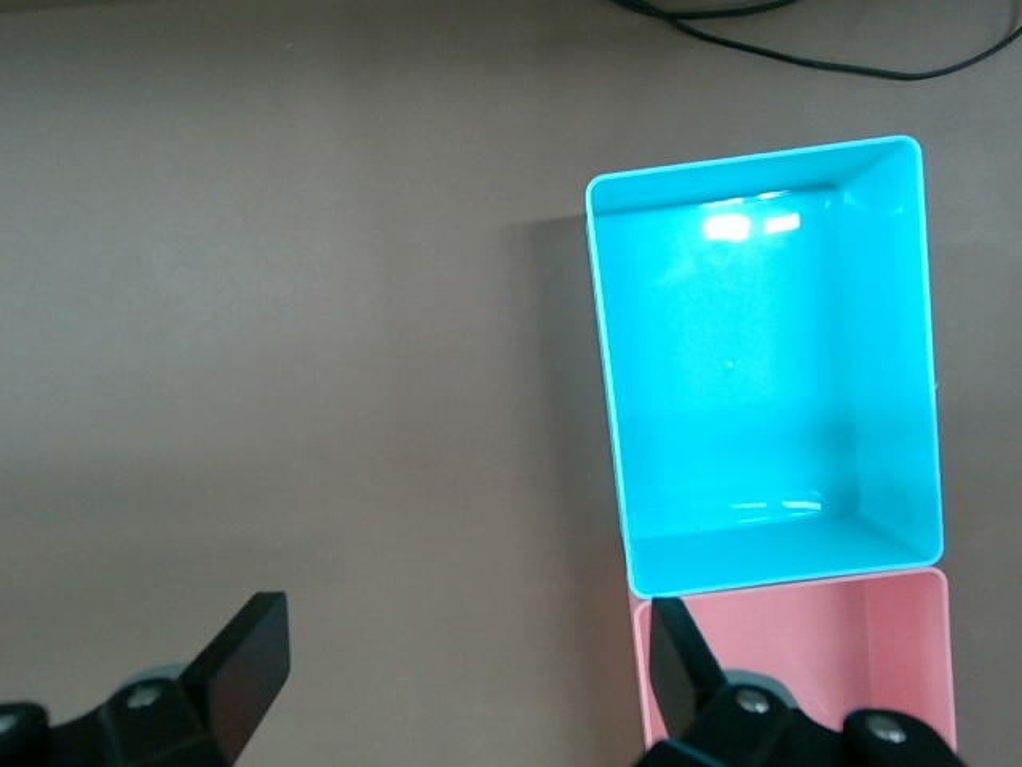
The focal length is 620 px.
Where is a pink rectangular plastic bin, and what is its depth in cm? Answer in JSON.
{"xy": [850, 643], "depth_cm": 56.2}
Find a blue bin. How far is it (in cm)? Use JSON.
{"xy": [760, 280], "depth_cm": 54.1}
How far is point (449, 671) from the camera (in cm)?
58.3
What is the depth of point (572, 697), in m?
0.58
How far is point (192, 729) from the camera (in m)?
0.10
